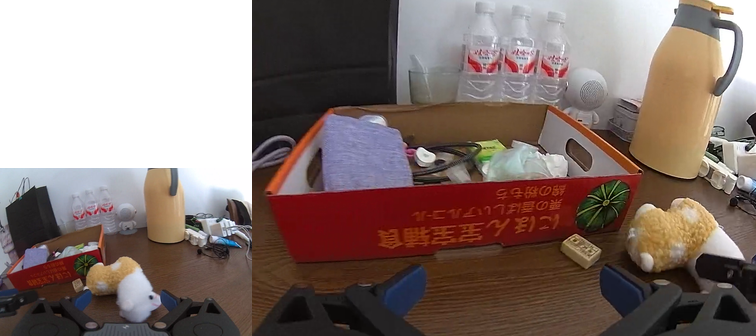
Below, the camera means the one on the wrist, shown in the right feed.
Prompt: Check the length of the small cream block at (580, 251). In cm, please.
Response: 3.5

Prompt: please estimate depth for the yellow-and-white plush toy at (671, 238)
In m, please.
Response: 0.222

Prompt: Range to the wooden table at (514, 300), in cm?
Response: 21.0

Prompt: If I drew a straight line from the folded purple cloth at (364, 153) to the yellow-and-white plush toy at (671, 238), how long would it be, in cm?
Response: 30.3

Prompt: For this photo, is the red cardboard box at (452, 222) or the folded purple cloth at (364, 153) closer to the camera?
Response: red cardboard box

